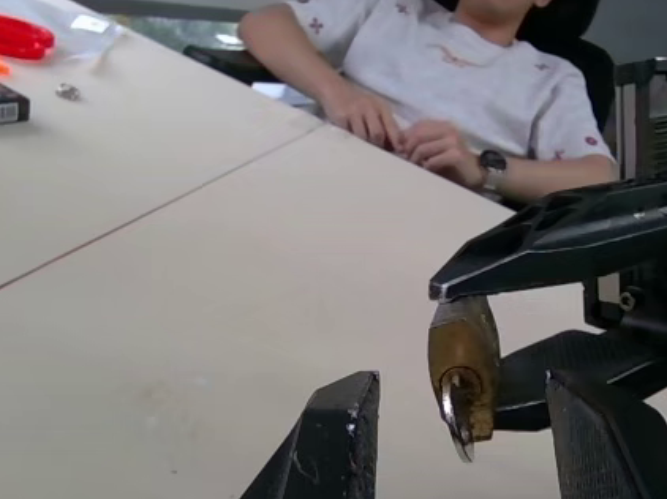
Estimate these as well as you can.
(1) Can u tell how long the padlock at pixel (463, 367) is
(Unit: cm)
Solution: 2.7 centimetres
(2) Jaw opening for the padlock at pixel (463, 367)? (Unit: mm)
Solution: 13 millimetres
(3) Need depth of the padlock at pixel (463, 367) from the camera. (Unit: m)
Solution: 0.114 metres
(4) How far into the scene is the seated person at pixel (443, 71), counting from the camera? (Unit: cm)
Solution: 97.4 centimetres
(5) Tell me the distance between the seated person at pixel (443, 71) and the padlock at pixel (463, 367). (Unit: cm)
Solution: 96.5 centimetres
